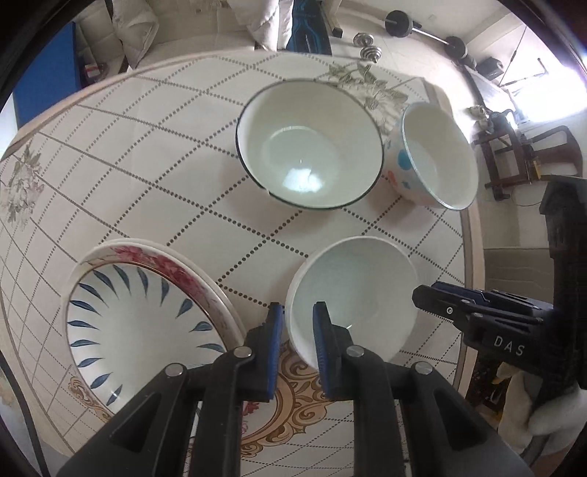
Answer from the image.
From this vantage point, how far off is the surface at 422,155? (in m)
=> 0.232 m.
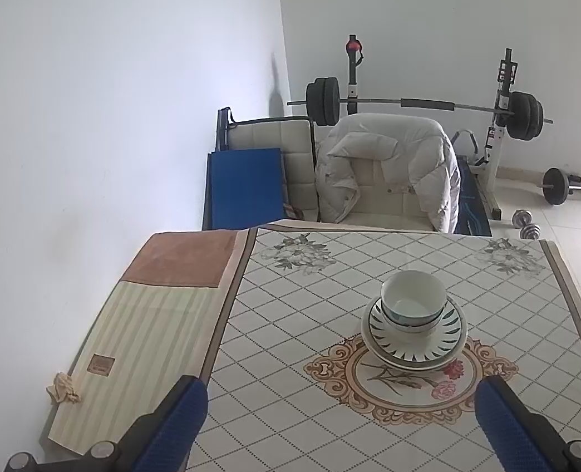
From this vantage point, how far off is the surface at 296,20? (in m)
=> 2.039 m.
